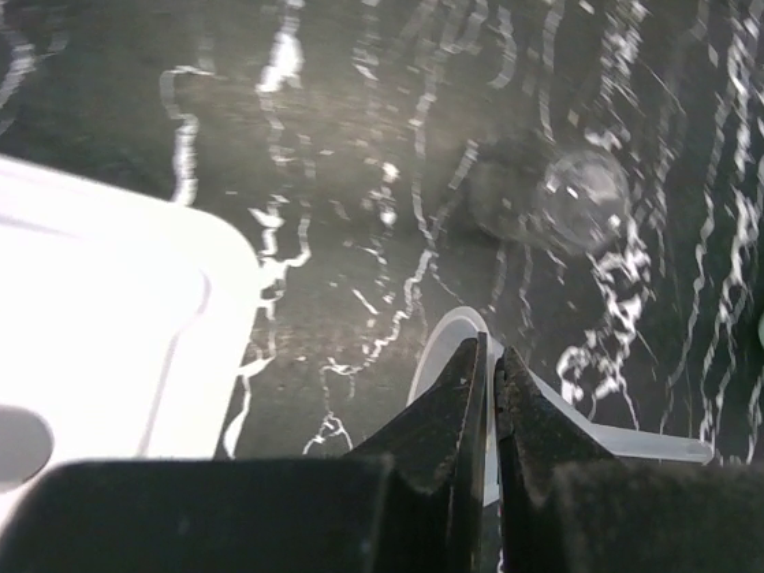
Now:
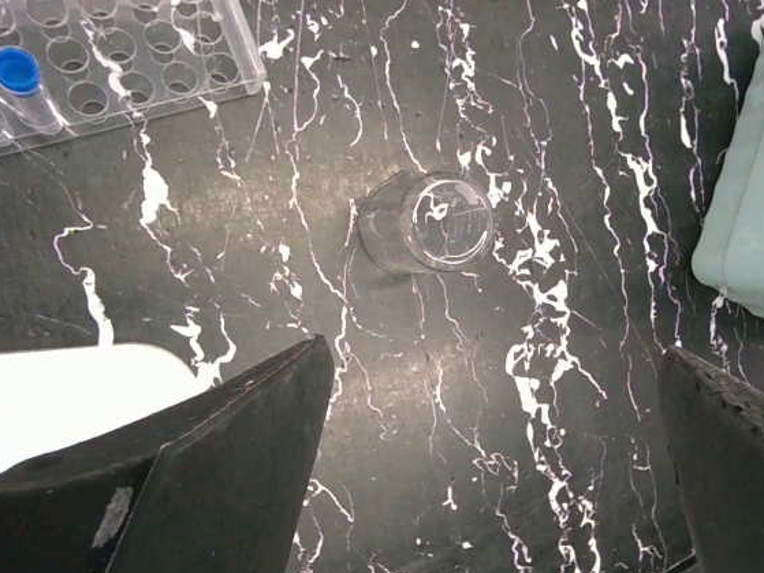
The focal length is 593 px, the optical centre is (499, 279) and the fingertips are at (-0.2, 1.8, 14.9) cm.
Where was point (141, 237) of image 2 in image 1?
[253, 104]
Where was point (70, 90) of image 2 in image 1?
out of view
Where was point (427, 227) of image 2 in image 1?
[562, 201]
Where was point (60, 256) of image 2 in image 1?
[167, 94]
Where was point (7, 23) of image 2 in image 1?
out of view
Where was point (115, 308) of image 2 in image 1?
[205, 169]
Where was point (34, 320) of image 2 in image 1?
[118, 152]
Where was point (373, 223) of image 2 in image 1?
[486, 175]
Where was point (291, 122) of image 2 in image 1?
[442, 39]
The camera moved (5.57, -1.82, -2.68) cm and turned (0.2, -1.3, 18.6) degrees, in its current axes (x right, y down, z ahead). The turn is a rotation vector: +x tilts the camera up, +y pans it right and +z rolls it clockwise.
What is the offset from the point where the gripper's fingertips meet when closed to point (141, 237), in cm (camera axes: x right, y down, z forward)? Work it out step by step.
Match in image 1: (253, 104)
Lens distortion: small
With the camera's turn undone = (253, 104) rotated by (-0.2, 1.3, -18.6) degrees = (227, 192)
Parallax in x = 227 - 141 = 86 px
Pixels from centre = 227 - 499 = -272 px
Depth = (focal length * move right - pixels from centre * move ahead) / parallax = (593 * 5.57 - (-272) * (-2.68)) / 86 = (3303.01 - 728.96) / 86 = 2574.05 / 86 = 29.9 cm
Right of the camera ~ -18.3 cm
Down from the camera ~ -2.1 cm
From the fingertips = (right, down, depth) - fingertips = (-18.3, -2.1, 29.9) - (-0.2, 1.8, 14.9) = (-18.1, -3.9, 15.0) cm
Would closing now pinch that exact spot? no
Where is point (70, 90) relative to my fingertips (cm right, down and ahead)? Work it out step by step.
Match in image 1: out of view, so can't triangulate
Depth by eye ~ 26.6 cm
Right of the camera ~ -19.6 cm
Down from the camera ~ -8.6 cm
From the fingertips = (right, down, depth) - fingertips = (-19.6, -8.6, 26.6) - (-0.2, 1.8, 14.9) = (-19.4, -10.4, 11.7) cm
Would closing now pinch that exact spot? no
